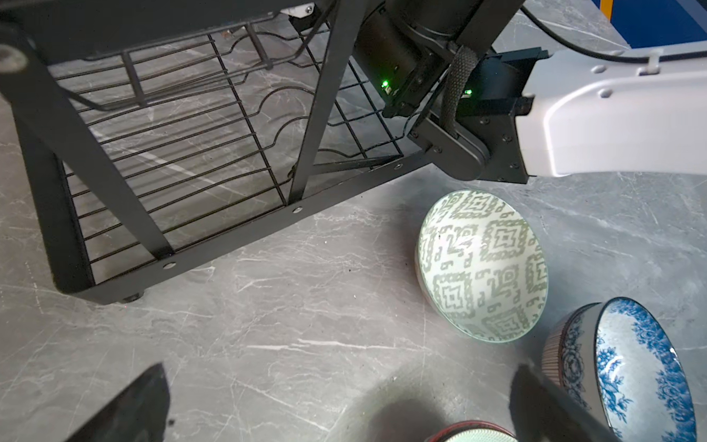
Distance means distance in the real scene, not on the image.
As the crow flies, the point at (81, 337) to the point at (366, 241) is 237mm.
Depth-wise, of the point at (539, 71) and the point at (91, 177), the nearer is the point at (91, 177).
Looking through the camera, the point at (577, 275) is about 396mm away.
The 3D distance between the point at (521, 137) and the point at (577, 275) comes to 246mm.
Of the point at (680, 95) and the point at (521, 137), the camera is farther from the point at (521, 137).
The segment joining the point at (91, 177) and the point at (680, 95) has a length of 257mm.
Relative to the camera, the point at (366, 241) sits at a depth of 345mm.
